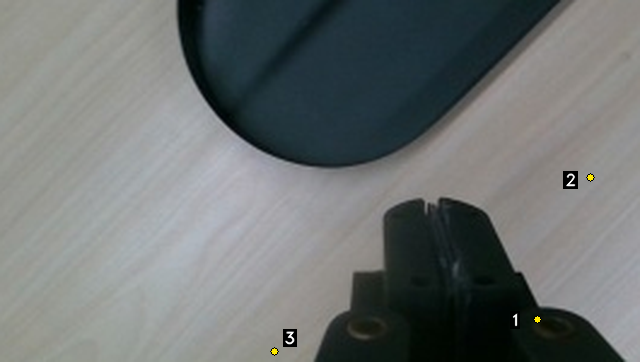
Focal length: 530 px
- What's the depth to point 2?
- around 288mm
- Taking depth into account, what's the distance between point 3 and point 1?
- around 255mm
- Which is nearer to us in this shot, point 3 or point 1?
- point 1
